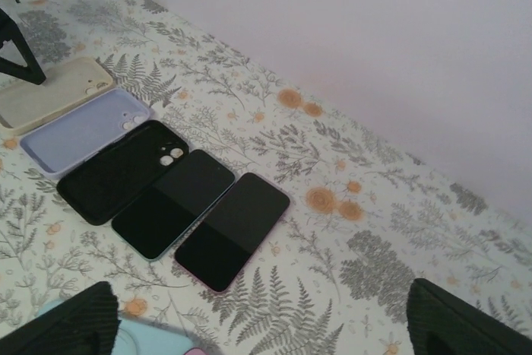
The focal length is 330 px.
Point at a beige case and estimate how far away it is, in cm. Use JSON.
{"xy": [28, 104], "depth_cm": 43.1}
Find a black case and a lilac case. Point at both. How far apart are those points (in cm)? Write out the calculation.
Black case: at (104, 184), depth ≈ 38.5 cm
Lilac case: at (59, 144), depth ≈ 40.7 cm
Offset in the image plane ≈ 8.4 cm
Depth offset = 40.7 - 38.5 = 2.2 cm
Distance = √(offset in the image plane² + depth offset²) = √(8.4² + 2.2²) = 8.7 cm
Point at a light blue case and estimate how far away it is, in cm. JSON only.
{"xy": [149, 345], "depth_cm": 30.4}
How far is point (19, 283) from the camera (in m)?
0.323
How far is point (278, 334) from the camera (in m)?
0.337
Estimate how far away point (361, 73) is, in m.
0.450
